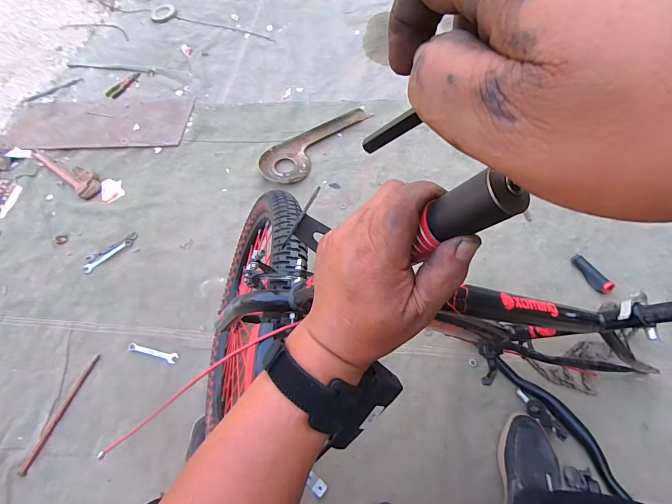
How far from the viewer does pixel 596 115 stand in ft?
0.25

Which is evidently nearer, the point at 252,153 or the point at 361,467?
the point at 361,467

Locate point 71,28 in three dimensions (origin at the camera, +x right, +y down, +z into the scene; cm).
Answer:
(-115.8, -98.0, 152.8)

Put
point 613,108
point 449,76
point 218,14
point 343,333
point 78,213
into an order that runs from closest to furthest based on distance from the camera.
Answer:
point 613,108 < point 449,76 < point 343,333 < point 78,213 < point 218,14

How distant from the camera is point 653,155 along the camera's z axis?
2.88 inches

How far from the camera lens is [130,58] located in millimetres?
1396

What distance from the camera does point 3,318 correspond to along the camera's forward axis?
0.99 metres

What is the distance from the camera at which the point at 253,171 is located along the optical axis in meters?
1.14

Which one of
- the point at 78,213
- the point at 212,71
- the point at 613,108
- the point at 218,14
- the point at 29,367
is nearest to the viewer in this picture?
the point at 613,108

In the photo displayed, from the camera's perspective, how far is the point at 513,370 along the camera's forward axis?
778mm

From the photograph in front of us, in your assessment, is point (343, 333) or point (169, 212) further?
point (169, 212)

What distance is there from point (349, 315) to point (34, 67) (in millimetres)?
1858

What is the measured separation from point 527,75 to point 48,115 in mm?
1646

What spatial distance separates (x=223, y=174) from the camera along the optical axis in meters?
1.15

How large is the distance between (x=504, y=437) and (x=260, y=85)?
1337 millimetres

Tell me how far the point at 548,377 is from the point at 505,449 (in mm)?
188

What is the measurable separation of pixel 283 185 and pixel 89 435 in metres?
0.82

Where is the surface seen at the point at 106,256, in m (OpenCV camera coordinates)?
(-0.681, 0.012, 1.035)

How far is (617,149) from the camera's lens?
0.250 feet

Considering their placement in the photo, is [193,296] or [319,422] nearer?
[319,422]

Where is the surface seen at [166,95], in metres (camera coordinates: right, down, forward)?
(-0.636, -0.585, 1.309)

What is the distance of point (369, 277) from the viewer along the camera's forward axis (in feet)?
0.69

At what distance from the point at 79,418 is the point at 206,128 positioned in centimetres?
94.4
